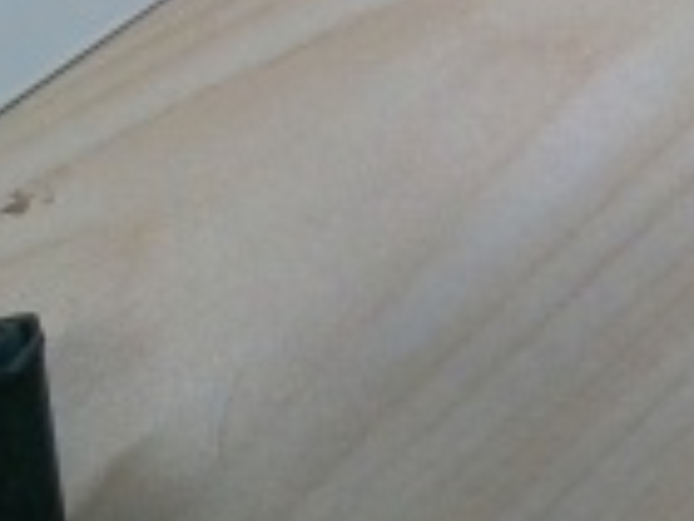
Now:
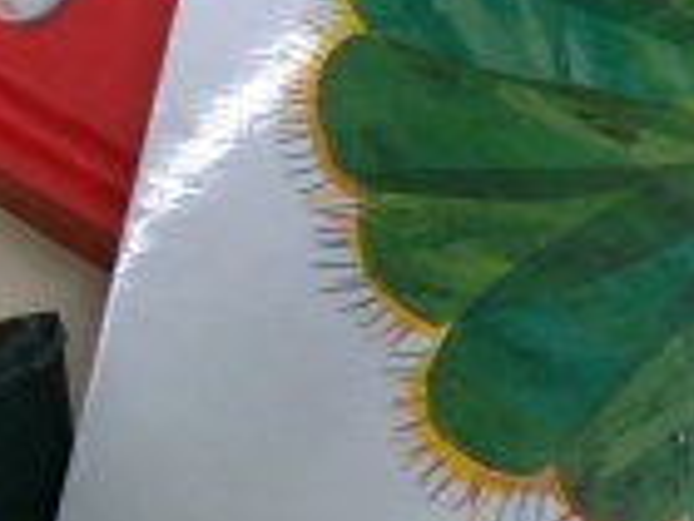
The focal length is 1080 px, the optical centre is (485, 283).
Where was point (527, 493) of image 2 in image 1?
out of view
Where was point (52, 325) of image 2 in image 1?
on the gripper
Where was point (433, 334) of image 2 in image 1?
out of view
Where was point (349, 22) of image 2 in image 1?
out of view
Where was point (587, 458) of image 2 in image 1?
out of view
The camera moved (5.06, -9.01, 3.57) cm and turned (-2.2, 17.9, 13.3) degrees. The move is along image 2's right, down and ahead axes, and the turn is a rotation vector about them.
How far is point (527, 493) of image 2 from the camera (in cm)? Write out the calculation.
In image 1: out of view, so can't triangulate
Depth ≈ 8.3 cm
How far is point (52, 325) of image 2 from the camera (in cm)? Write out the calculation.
In image 1: it moves with the camera, so can't triangulate
Depth ≈ 8.1 cm
